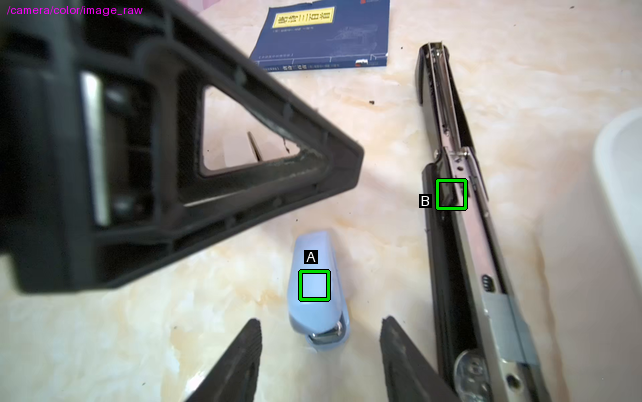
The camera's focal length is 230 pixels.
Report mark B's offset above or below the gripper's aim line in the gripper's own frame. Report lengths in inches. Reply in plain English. Just 1.1 inches up.
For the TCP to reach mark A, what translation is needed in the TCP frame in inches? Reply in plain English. Go 0.0 inches to the left, 0.2 inches up and 0.7 inches forward.
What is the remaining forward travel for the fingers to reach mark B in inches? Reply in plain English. 2.5 inches ahead.
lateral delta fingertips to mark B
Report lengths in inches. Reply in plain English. Close to 3.3 inches to the right.
